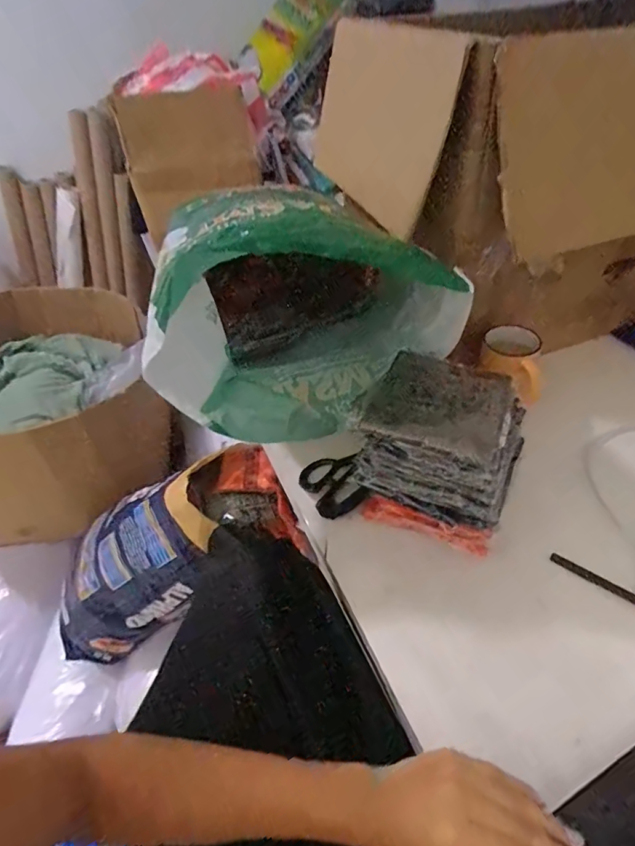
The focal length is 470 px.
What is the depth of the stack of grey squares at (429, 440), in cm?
49.7
